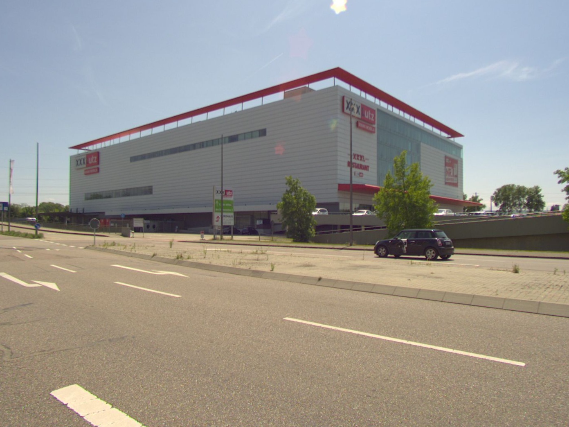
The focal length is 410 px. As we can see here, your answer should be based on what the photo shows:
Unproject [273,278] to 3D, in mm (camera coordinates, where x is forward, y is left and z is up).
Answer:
(10873, 315, -1671)

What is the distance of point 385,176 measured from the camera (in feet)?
112

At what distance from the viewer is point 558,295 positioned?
7.21 m

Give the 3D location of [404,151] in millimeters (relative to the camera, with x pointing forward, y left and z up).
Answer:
(34853, -10003, 5048)

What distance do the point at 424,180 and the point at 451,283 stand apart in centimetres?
2620

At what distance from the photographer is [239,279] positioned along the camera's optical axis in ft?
35.9

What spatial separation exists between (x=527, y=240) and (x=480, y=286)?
91.0 ft

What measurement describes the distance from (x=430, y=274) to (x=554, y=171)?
21.9m

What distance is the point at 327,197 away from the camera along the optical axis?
77.4 m

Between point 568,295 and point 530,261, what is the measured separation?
43.9ft

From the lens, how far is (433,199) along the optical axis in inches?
1343

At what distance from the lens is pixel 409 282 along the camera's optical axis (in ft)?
29.6

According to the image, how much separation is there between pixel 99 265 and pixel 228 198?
3215 centimetres

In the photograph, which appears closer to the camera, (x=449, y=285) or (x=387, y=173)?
(x=449, y=285)

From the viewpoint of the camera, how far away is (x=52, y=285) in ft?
31.0

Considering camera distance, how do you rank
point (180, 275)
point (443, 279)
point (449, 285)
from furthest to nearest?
point (180, 275)
point (443, 279)
point (449, 285)

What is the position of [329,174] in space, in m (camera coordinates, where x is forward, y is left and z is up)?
(77.19, -8.45, 7.16)

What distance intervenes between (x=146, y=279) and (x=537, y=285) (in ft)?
30.0

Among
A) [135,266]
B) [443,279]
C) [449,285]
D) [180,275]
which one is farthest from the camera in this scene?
[135,266]

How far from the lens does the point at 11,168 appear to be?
198 feet

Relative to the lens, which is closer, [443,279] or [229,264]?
[443,279]

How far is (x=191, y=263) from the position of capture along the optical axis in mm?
14141

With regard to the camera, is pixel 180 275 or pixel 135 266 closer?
pixel 180 275
